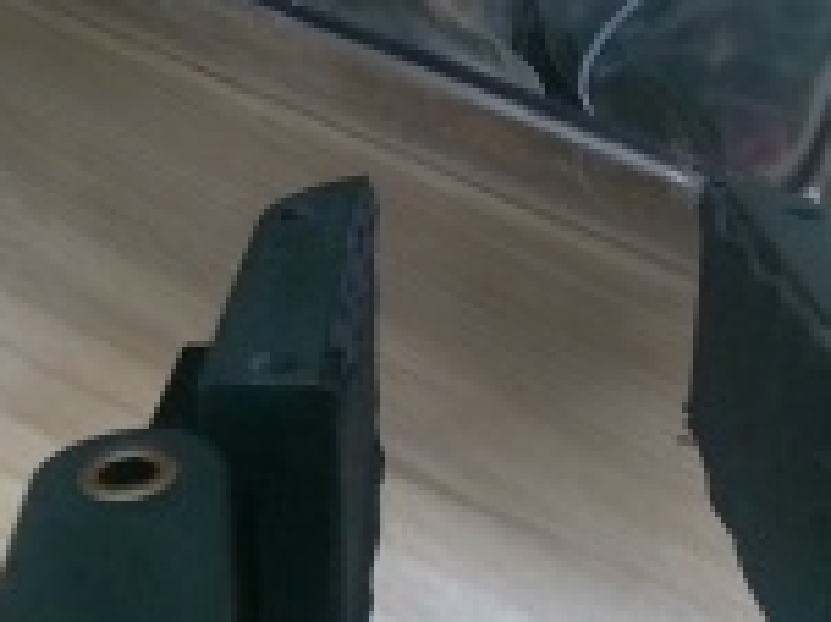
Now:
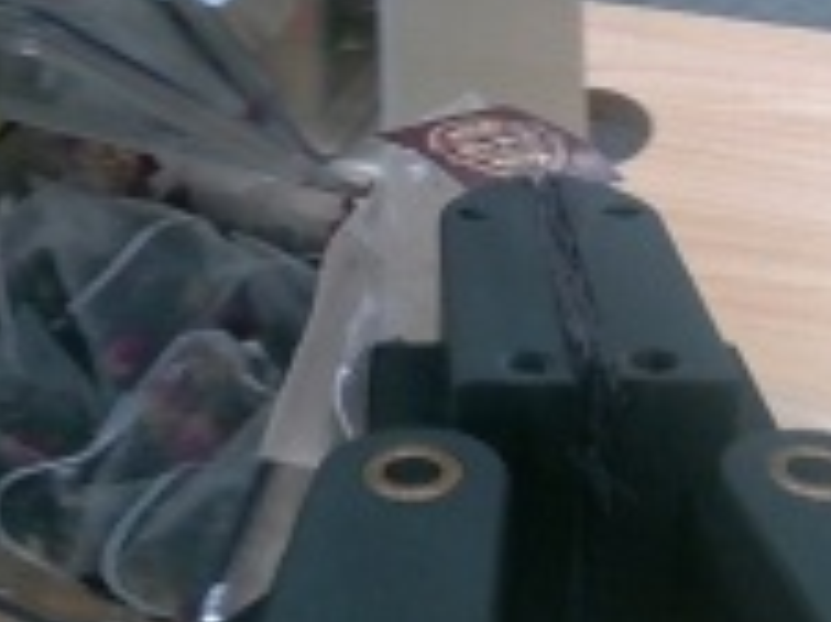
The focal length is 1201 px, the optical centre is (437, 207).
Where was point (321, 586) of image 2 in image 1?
on the gripper
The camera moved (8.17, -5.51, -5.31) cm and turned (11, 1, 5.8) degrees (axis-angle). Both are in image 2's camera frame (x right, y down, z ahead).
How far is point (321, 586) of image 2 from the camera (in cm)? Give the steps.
In image 1: it moves with the camera, so can't triangulate
Depth ~ 6.2 cm
